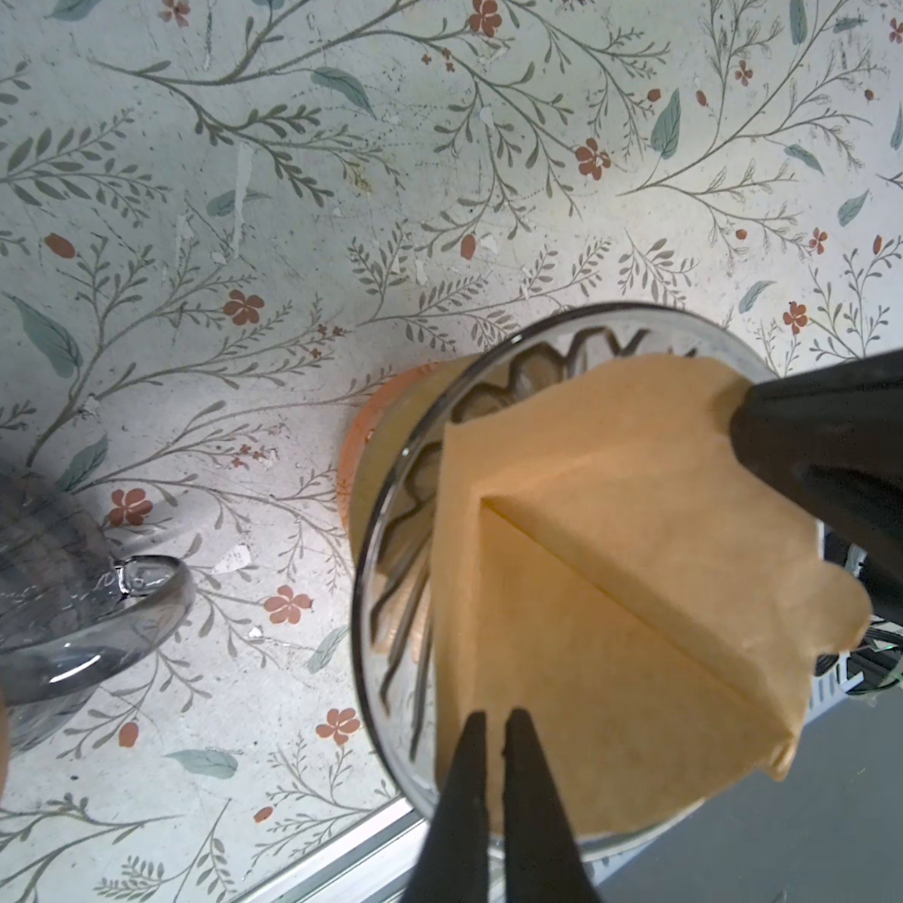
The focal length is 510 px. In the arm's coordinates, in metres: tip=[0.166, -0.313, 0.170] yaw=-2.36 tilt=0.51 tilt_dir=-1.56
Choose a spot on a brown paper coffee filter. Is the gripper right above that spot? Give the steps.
Brown paper coffee filter: pixel (658, 691)
Going straight down, the gripper lands at: (369, 530)
Error right in the image ≈ 0.047 m
Error up in the image ≈ -0.006 m
Image right, in the arm's axes = (cos(yaw), sin(yaw)) = (cos(-2.36), sin(-2.36)) = (-0.710, -0.704)
Image up, in the arm's axes = (-sin(yaw), cos(yaw)) = (0.704, -0.710)
Move = error right * image right + error up * image up = 0.047 * (-0.710, -0.704) + (-0.006) * (0.704, -0.710) = (-0.038, -0.029) m
New position = tip + move = (0.166, -0.313) + (-0.038, -0.029) = (0.128, -0.342) m
Length of the move = sqrt((-0.038)^2 + (-0.029)^2) = 0.048 m
Lined up (within 0.02 m)? 0.048 >= 0.02, so no
